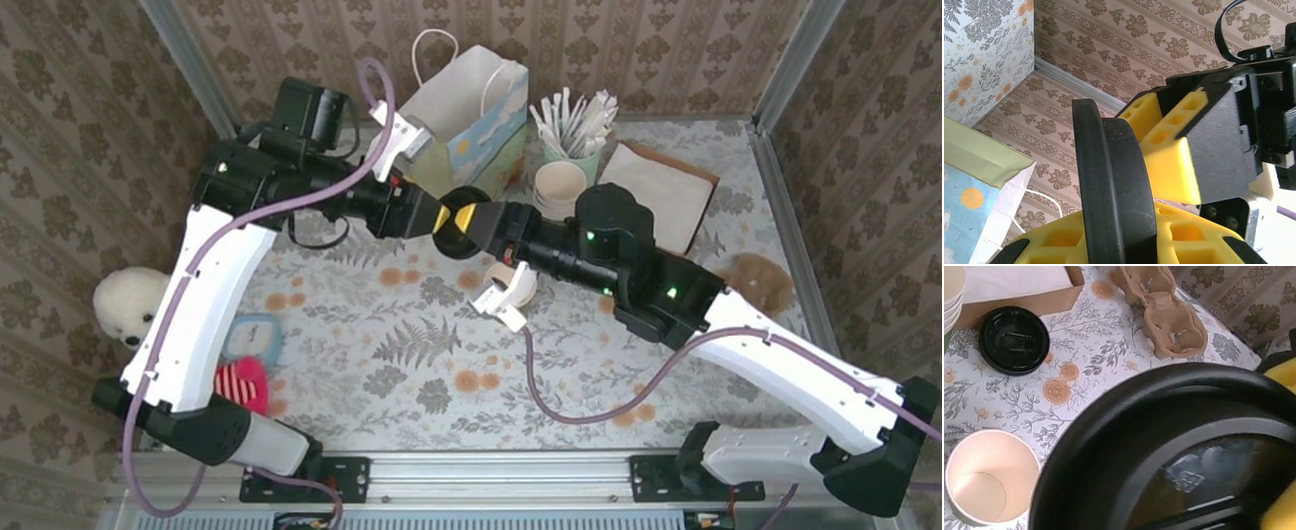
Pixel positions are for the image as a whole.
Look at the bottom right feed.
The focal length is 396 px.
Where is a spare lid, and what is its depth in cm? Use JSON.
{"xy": [1014, 340], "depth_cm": 52.5}
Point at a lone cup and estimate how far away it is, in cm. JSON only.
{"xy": [992, 481], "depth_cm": 46.6}
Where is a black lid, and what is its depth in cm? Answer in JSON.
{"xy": [1166, 466], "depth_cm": 8.8}
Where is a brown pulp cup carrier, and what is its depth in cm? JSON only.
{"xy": [1161, 294], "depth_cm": 63.5}
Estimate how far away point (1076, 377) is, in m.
0.568
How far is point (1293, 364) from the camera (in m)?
0.124
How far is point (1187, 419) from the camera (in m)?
0.083
